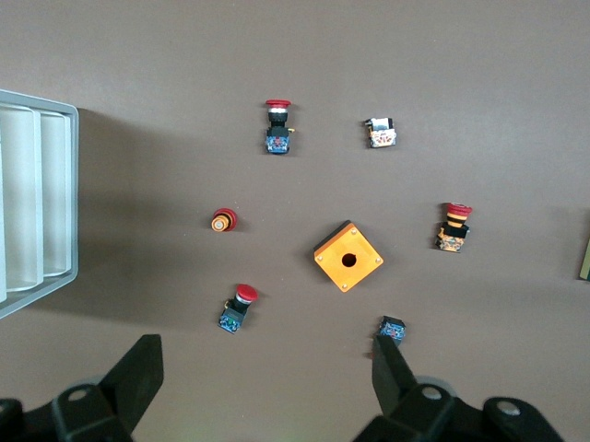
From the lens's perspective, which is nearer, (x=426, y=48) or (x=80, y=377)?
(x=426, y=48)

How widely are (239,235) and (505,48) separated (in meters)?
0.502

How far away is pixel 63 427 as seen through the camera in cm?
9.0

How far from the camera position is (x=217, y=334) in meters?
0.631

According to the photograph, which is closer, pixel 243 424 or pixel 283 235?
pixel 283 235

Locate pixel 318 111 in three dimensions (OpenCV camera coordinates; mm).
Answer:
(33, -176, 555)

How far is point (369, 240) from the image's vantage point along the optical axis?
1.947 feet

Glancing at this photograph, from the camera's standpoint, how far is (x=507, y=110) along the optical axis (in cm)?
54.9

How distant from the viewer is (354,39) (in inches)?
21.00

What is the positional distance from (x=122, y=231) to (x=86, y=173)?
0.359 feet

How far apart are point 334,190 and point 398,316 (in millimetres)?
248

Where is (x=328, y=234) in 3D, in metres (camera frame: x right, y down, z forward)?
(0.051, 0.016, 0.592)

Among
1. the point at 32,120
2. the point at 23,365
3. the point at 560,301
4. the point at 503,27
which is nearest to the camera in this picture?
the point at 32,120

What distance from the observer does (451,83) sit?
54.3 centimetres

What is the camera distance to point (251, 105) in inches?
21.85

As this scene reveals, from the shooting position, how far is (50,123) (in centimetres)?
52.5

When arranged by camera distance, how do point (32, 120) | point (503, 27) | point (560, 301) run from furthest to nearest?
point (560, 301), point (503, 27), point (32, 120)

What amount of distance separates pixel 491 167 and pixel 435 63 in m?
0.186

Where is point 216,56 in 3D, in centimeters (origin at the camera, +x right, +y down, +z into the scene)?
(-12.4, -25.7, 54.2)

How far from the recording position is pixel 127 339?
636 millimetres

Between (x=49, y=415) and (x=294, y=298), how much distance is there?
1.716ft

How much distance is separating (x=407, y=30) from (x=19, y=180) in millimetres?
594

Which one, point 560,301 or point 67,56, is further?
point 560,301
